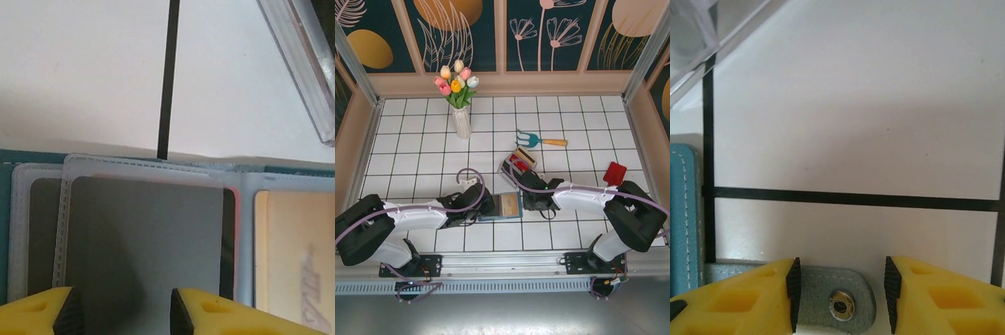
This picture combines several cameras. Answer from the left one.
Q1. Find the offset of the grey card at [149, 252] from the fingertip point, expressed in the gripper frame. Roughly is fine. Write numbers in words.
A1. Seven millimetres right, then four millimetres up, then fifteen millimetres forward

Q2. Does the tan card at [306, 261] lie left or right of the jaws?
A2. Right

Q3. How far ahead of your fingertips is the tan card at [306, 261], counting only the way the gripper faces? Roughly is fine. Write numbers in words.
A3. Thirty-six millimetres

